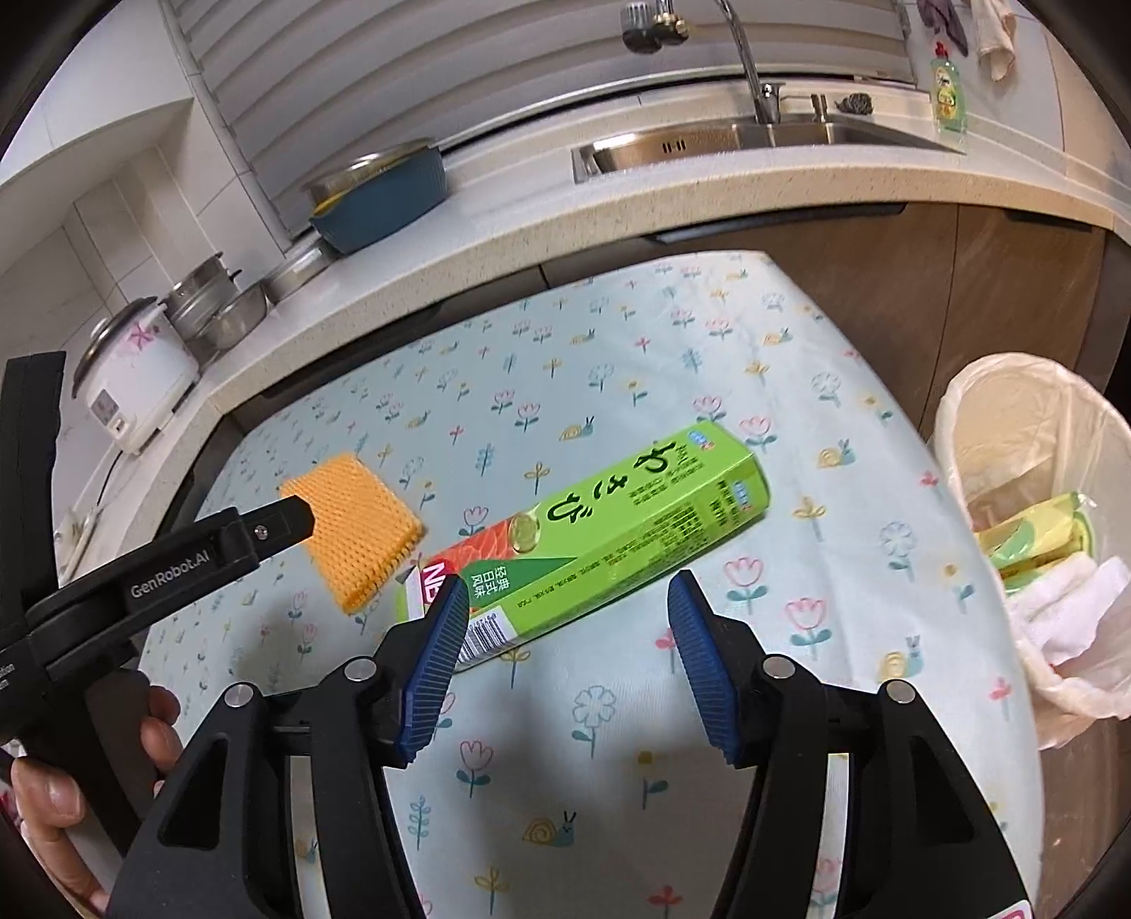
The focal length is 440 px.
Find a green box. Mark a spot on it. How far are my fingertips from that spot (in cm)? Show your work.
Where the fingertips would meet: pixel (572, 596), depth ≈ 12.9 cm
Green box: pixel (601, 527), depth ≈ 16.4 cm
Forward = object depth - fingertip depth = 16.4 - 12.9 = 3.5 cm
Right of the fingertips ≈ 1.1 cm
Down from the fingertips ≈ -1.7 cm
Distance = √(forward² + right² + down²) = √(3.5² + 1.1² + (-1.7)²) = 4.0 cm
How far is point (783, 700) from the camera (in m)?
0.063
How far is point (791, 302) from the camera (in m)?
0.257
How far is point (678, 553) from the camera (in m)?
0.161
